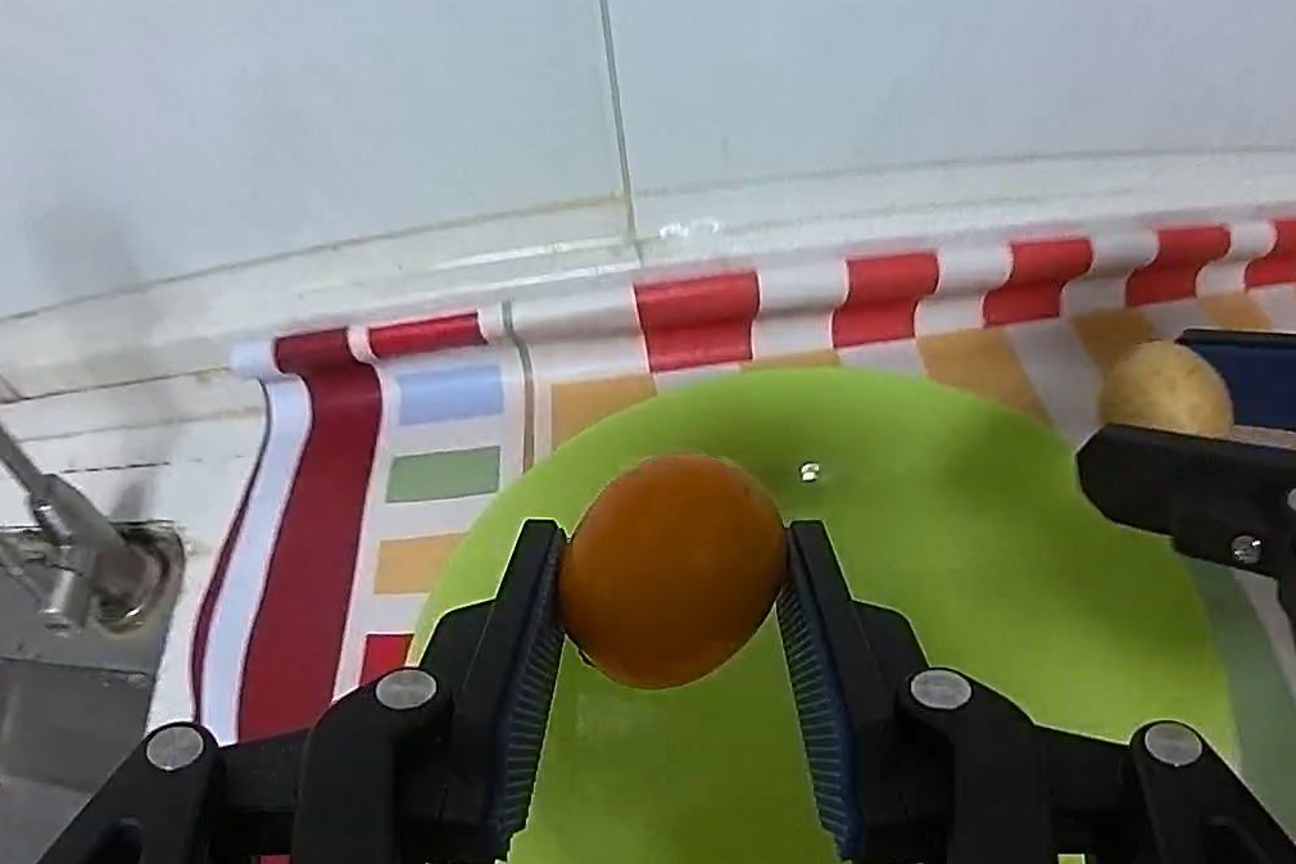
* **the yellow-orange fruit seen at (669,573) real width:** 28 mm
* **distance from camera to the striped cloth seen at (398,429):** 285 mm
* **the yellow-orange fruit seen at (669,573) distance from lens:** 100 mm
